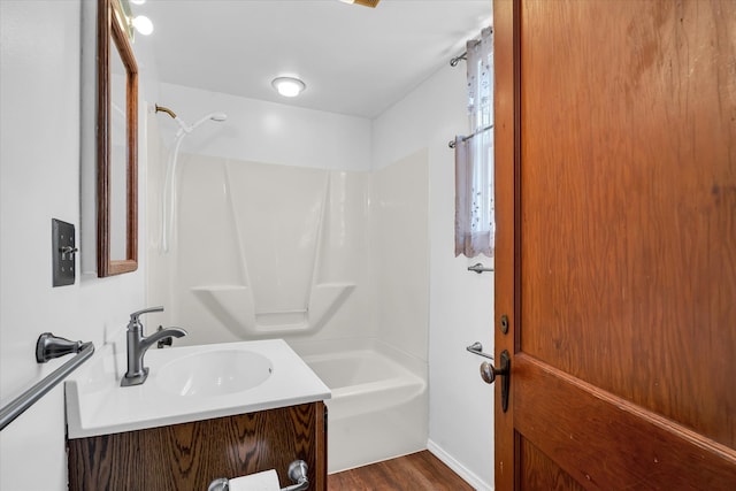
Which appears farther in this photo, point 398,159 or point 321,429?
point 398,159

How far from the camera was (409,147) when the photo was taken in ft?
8.82

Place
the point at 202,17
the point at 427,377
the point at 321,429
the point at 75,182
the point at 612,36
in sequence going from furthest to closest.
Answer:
the point at 427,377 > the point at 202,17 > the point at 321,429 > the point at 75,182 > the point at 612,36

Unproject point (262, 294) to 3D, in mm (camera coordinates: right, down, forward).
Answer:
(-804, 378, 2809)

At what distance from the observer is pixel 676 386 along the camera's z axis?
0.58 metres

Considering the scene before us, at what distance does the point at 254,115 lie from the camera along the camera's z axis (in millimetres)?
2809

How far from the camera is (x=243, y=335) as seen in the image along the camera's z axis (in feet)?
8.86

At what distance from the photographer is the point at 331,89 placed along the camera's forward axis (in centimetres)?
263

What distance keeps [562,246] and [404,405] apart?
1.82 metres

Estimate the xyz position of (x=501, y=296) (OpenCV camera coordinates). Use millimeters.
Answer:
(373, 141, 1023)

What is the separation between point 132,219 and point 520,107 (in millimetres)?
1313

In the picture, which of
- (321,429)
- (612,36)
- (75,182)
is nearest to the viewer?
(612,36)

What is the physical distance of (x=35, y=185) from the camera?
62 cm

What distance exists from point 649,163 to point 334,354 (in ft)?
8.67

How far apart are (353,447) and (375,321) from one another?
1.15 metres

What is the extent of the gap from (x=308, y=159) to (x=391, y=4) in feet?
4.79

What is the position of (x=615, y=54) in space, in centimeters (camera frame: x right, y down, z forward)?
(46, -35, 68)

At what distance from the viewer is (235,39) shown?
203 centimetres

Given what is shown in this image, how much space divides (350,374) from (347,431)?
2.67 feet

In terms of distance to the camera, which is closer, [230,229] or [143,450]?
[143,450]

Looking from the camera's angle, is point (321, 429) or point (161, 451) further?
point (321, 429)

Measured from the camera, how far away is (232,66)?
7.59ft

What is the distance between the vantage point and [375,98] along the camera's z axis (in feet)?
9.14
